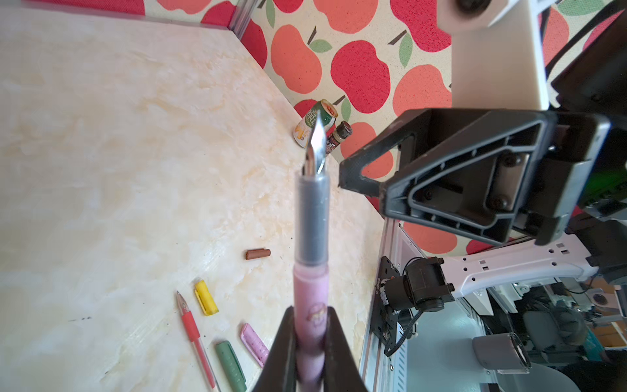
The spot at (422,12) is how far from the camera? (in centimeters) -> 50.8 centimeters
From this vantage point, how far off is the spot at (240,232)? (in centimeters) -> 35.0 centimeters
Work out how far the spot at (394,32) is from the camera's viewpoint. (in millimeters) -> 544 millimeters
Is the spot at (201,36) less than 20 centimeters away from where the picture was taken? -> nope
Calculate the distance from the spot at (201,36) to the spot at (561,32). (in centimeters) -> 77.1 centimeters
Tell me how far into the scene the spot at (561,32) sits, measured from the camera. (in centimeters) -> 44.0 centimeters
